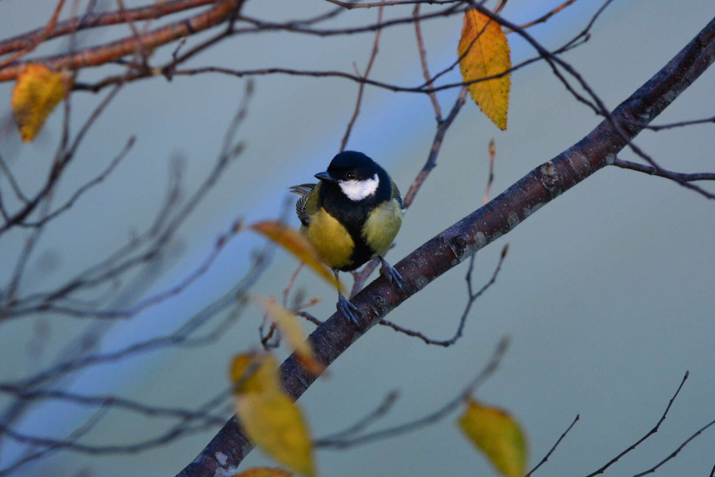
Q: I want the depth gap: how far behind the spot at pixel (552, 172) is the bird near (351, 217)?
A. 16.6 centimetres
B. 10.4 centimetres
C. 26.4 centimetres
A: B.
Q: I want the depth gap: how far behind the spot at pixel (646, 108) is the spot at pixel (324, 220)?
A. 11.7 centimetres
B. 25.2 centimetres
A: A.
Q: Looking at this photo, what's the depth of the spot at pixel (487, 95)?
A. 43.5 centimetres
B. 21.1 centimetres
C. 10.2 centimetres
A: A.
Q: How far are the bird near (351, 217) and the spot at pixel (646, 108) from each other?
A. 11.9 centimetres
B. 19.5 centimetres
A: B.
